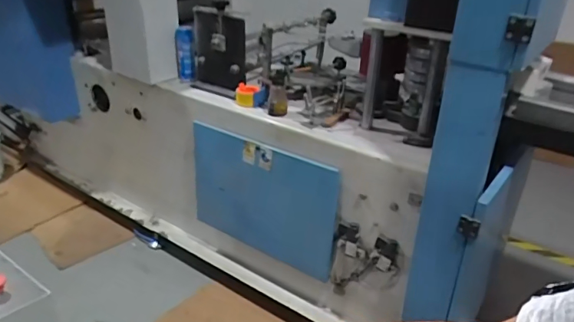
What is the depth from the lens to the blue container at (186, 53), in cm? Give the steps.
Edge pixels: (183, 25), (186, 81)
Physical size across the view ~ 20.9 cm
Size in pixels = sqrt((186 - 183)**2 + (81 - 25)**2) = 56 px
Focal length ~ 470 px
Depth = focal length * physical size / size in pixels = 470 * 20.9 / 56 = 175.4 cm
